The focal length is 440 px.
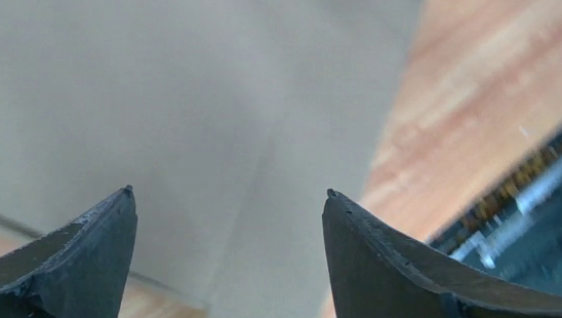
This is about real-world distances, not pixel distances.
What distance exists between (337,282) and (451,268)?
44mm

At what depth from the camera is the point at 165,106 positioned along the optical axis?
29.8 cm

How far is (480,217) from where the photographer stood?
378 millimetres

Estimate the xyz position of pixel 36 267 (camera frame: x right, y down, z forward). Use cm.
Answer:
(-4.5, 2.0, 7.8)

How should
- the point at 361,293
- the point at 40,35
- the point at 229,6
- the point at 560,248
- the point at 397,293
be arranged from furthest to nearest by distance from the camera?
the point at 560,248
the point at 229,6
the point at 40,35
the point at 361,293
the point at 397,293

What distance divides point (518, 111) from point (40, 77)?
0.39 meters

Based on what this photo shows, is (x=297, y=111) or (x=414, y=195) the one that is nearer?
(x=297, y=111)

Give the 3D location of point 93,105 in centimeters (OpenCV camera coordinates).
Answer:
(-12.4, -3.6, 28.1)

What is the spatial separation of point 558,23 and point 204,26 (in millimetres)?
338

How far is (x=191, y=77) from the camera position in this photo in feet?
1.01

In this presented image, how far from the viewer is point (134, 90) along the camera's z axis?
292mm

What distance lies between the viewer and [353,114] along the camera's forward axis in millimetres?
348

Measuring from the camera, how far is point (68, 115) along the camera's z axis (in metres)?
0.28

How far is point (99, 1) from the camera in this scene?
0.29 m

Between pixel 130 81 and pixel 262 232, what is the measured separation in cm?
13.8

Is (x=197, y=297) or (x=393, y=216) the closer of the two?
(x=197, y=297)

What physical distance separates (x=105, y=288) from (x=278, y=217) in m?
0.21

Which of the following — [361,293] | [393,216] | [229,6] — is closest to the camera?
[361,293]

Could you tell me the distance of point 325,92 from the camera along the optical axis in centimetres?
34.3

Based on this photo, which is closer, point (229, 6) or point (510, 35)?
point (229, 6)

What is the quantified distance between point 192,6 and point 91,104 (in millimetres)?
102

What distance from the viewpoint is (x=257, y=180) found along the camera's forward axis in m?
0.32

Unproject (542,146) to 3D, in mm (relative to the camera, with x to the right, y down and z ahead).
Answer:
(226, -12, 410)
